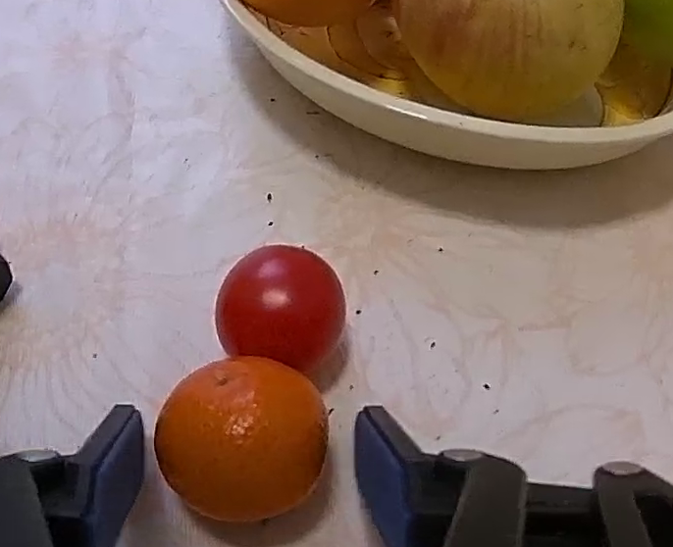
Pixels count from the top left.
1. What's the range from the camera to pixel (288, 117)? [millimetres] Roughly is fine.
237 millimetres.
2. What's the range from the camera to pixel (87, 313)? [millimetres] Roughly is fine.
189 millimetres.
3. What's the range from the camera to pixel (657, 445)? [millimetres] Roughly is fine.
176 millimetres.
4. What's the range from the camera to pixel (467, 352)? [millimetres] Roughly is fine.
190 millimetres.
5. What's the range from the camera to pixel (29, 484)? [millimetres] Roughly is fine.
86 millimetres.
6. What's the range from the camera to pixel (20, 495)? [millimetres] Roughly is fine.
82 millimetres.
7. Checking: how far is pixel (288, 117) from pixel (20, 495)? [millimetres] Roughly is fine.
175 millimetres.
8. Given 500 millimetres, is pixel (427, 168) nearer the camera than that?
Yes.
